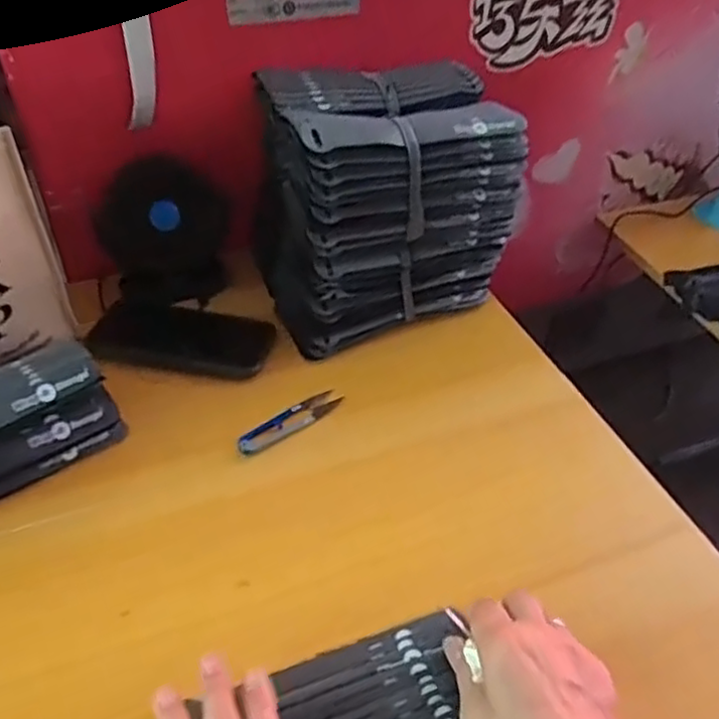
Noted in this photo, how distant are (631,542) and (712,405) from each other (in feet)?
2.864

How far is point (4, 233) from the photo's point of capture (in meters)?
0.524

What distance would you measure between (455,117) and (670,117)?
451mm

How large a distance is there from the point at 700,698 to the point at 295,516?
35.6 cm

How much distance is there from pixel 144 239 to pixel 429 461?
1.130 feet

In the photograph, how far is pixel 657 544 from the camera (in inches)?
22.10

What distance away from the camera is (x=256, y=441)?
57.2 centimetres

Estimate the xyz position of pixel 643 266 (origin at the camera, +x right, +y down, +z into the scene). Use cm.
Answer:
(35.6, -11.7, 86.9)

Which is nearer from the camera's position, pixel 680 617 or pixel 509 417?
pixel 680 617

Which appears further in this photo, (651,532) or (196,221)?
(196,221)

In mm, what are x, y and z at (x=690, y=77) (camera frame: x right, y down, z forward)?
(416, -355, 874)

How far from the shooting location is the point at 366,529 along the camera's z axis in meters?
0.650

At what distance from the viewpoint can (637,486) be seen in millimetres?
576

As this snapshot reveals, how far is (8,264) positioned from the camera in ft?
1.760

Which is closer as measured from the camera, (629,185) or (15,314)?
(15,314)

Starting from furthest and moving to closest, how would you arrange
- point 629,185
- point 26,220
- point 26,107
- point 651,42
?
point 629,185 > point 651,42 > point 26,107 > point 26,220

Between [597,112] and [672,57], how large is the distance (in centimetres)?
10.5

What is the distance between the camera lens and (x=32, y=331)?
59.3cm

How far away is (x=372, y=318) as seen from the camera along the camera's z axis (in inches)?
25.95

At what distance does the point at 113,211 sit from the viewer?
64.2cm

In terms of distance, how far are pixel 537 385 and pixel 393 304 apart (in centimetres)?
15.4

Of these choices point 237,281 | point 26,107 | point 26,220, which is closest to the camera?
point 26,220

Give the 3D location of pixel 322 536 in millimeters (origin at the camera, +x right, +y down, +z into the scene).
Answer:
(-34, 164, 643)
